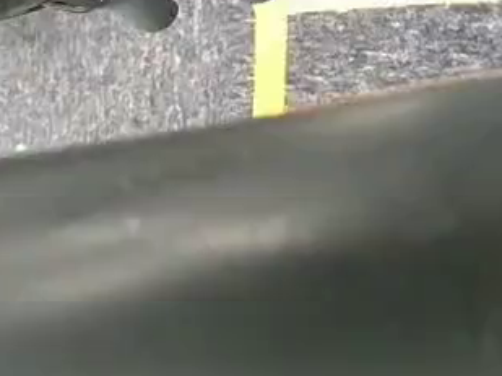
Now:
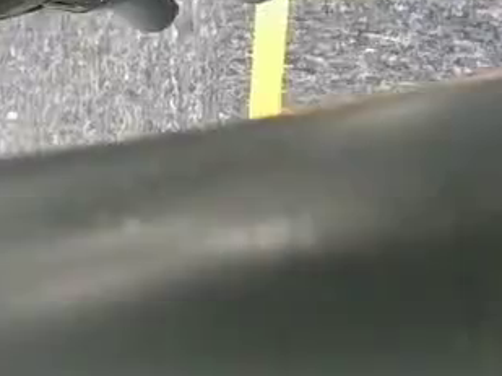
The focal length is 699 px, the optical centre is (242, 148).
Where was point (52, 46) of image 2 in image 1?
[58, 78]
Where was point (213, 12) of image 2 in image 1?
[214, 37]
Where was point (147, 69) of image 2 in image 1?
[151, 96]
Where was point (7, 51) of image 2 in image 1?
[14, 85]
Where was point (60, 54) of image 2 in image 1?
[66, 85]
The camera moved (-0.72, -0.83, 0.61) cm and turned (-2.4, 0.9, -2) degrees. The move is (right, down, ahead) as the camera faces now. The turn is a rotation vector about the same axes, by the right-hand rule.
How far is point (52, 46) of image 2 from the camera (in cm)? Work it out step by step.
In image 1: (58, 78)
Lens distortion: small
Corrected for the turn = (58, 78) rotated by (2.4, -0.9, 2) degrees = (48, 41)
Disparity in y = 41 - 46 = -5 px, too small to triangulate
Depth by eye ≈ 97.2 cm
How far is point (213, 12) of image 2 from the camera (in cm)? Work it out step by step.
In image 1: (214, 37)
Lens distortion: small
Corrected for the turn = (214, 37) rotated by (2.4, -0.9, 2) degrees = (207, 6)
Disparity in x = 207 - 213 = -6 px, too small to triangulate
Depth by eye ≈ 76.8 cm
